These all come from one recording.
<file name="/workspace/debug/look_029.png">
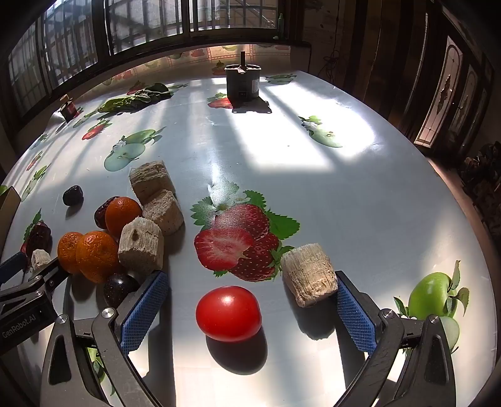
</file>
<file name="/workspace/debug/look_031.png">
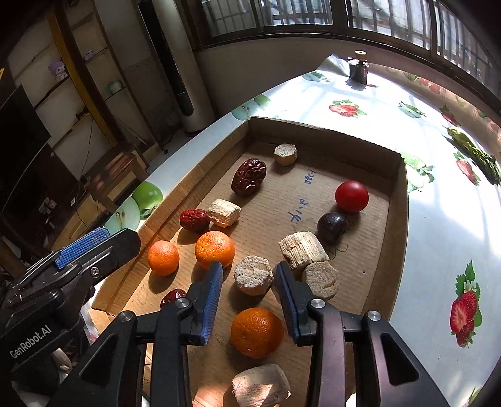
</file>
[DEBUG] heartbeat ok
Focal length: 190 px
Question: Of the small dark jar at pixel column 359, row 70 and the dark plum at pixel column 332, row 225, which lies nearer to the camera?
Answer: The dark plum

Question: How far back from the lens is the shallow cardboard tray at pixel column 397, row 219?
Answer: 12.8 cm

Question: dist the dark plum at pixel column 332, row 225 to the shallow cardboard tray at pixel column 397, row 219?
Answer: 6.4 cm

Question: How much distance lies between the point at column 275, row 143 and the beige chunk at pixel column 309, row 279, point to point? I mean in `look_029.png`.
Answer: 15.5 cm

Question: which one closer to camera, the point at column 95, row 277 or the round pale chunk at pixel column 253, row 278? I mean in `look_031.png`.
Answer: The point at column 95, row 277

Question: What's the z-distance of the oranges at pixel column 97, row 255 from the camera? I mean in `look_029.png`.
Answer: 9.1 cm

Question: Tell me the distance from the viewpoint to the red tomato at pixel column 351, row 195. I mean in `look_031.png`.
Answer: 14.7 cm

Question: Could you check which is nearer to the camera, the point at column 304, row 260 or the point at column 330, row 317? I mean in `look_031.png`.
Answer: The point at column 330, row 317

